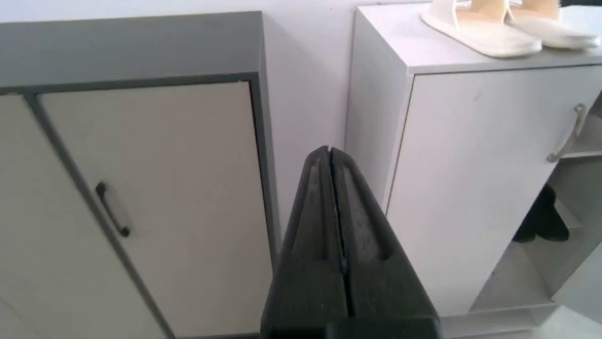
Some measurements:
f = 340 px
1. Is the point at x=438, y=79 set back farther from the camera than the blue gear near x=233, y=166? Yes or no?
I can't spot any blue gear.
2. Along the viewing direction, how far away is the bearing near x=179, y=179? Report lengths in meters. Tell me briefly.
The camera can't see the bearing from here.
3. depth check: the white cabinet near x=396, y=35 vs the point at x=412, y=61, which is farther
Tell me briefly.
Probably the white cabinet near x=396, y=35.
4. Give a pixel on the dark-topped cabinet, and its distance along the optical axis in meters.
x=109, y=45, 0.442 m
